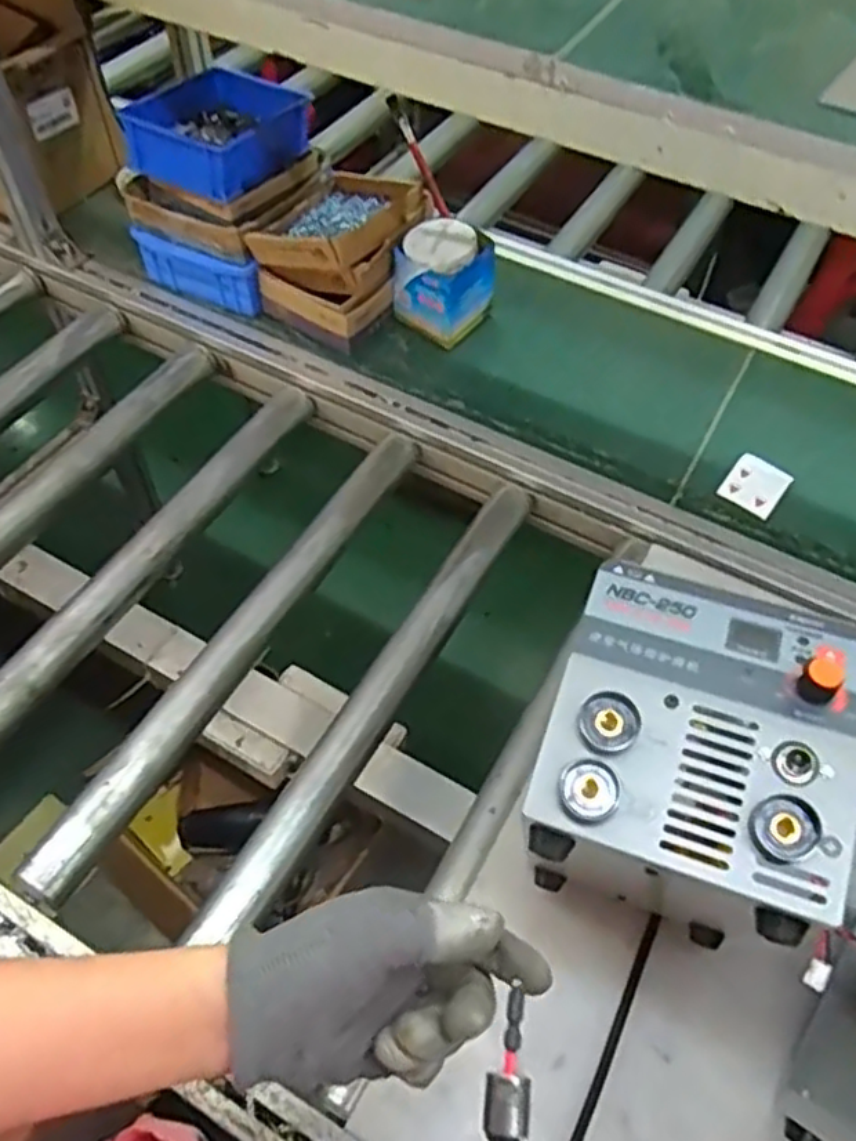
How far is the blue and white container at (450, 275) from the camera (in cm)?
101.7
